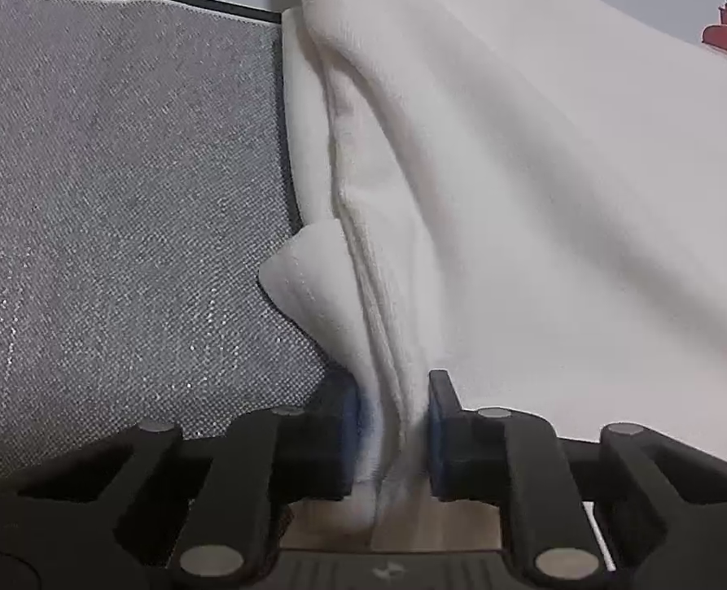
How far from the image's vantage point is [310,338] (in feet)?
0.56

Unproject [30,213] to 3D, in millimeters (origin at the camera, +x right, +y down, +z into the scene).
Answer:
(-100, -22, 160)

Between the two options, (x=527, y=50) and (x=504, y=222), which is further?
(x=527, y=50)

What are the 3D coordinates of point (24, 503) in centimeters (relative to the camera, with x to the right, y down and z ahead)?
(-4.5, 2.9, 6.8)

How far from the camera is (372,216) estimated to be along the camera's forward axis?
0.16 m

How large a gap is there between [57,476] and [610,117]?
0.663ft

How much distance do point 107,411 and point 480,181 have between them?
12.3cm

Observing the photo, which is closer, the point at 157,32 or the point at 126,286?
the point at 126,286

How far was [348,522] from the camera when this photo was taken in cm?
15.2

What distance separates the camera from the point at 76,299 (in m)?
0.16

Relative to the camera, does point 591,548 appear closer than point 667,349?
Yes

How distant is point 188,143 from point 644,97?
0.556ft

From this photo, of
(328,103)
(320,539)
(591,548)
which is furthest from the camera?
(328,103)

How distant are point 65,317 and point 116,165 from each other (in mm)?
49

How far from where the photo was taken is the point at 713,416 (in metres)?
0.19

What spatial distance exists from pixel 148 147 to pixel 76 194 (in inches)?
1.07

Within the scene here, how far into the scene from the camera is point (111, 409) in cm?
15.5

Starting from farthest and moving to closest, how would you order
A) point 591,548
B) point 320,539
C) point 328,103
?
point 328,103 > point 320,539 > point 591,548

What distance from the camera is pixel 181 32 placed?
188 mm

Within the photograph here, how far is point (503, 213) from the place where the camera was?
0.17m

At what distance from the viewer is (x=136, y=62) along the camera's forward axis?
0.594ft

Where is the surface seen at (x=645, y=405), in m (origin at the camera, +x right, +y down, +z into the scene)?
(0.091, 0.038, 0.178)

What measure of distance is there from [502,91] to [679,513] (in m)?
0.14
